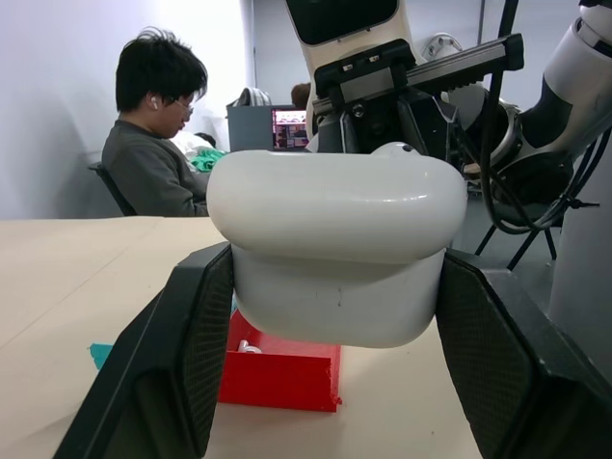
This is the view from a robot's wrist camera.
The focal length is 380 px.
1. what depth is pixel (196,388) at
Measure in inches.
About 2.6 in.
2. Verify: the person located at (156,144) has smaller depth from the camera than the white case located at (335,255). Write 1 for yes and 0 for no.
0
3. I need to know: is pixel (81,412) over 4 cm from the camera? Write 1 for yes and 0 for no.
1
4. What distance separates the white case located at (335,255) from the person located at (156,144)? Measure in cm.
About 93.6 cm.
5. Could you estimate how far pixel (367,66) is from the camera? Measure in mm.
About 155 mm.
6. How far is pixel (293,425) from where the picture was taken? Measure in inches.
About 8.9 in.
